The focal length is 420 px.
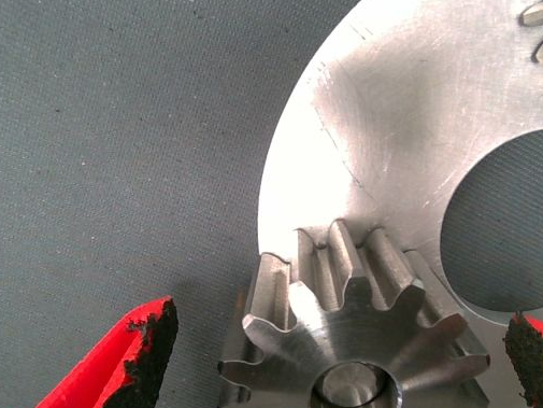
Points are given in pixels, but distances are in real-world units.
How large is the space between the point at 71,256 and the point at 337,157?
7.3 centimetres

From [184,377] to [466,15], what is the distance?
0.116 metres

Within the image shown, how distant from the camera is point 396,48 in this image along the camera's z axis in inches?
3.49

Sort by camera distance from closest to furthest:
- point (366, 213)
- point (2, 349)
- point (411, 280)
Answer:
point (411, 280) < point (366, 213) < point (2, 349)

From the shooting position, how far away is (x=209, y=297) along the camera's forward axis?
114 millimetres

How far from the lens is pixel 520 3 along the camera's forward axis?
0.275 ft

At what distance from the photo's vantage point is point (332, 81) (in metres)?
0.092

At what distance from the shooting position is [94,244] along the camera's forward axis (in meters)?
0.111

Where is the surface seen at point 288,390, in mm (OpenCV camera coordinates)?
(3, 34, 75)

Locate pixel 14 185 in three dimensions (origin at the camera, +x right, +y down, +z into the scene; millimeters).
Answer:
(-63, -4, 108)

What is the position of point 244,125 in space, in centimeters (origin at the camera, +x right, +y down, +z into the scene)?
(-0.6, -1.8, 10.1)

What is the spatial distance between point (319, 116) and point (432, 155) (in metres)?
0.027

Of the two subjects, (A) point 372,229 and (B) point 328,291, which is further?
(A) point 372,229

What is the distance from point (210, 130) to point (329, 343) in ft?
0.187

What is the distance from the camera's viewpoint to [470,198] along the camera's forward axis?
4.02 inches

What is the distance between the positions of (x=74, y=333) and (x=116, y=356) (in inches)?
1.92

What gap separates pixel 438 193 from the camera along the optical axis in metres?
0.097

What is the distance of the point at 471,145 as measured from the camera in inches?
3.67

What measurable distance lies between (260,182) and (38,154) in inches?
2.12

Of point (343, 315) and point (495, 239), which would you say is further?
point (495, 239)

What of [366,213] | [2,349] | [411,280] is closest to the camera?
[411,280]

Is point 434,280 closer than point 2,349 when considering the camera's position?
Yes

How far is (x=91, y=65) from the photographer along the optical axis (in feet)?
0.326
